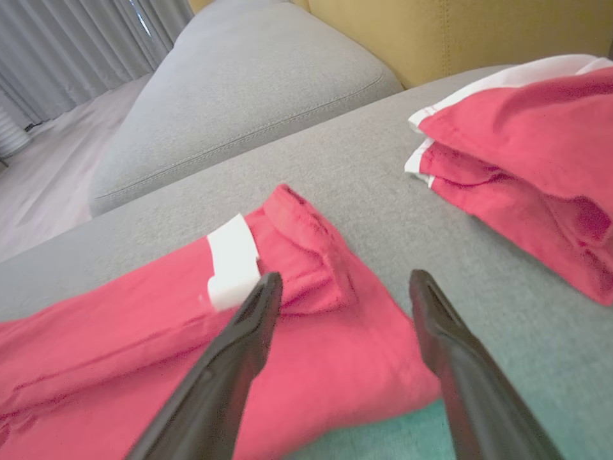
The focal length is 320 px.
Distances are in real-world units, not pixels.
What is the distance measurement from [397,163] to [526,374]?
0.524 ft

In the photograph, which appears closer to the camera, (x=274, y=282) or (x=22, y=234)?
(x=274, y=282)

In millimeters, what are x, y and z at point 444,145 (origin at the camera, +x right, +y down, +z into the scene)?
(86, -53, 192)

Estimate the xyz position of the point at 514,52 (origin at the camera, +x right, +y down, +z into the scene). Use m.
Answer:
(0.281, -0.242, 0.409)

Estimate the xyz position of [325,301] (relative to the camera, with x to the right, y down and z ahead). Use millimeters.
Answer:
(9, 33, 143)

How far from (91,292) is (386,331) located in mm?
176

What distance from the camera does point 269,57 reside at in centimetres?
62.3

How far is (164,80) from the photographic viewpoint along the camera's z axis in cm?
80.0

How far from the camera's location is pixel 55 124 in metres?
2.978

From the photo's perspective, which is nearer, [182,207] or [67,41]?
[182,207]

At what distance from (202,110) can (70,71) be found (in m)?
3.450

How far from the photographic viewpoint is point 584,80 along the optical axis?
0.574ft

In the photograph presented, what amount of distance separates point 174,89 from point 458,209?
0.661 metres

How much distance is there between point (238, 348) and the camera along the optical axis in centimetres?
7.5

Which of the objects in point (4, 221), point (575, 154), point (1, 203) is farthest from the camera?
point (1, 203)

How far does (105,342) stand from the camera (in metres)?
0.163

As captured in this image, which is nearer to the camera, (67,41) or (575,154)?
(575,154)

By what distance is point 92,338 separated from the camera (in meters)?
0.169

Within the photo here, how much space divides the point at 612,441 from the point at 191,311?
17.7 centimetres

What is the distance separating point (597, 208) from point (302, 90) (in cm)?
44.5

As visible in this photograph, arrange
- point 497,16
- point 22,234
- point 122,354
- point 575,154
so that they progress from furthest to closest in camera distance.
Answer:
point 22,234 > point 497,16 > point 122,354 > point 575,154

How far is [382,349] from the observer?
0.126m

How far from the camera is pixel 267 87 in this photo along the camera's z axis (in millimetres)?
522
